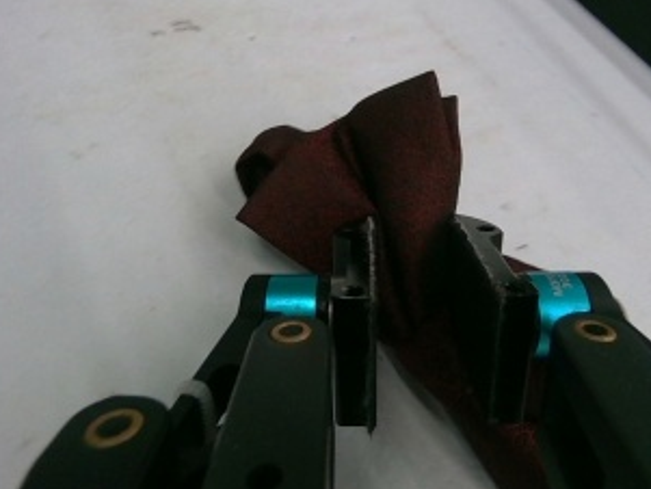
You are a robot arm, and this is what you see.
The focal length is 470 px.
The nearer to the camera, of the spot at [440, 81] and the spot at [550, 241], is the spot at [550, 241].
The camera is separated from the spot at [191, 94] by 0.14 meters.
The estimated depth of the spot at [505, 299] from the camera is 0.07 meters.
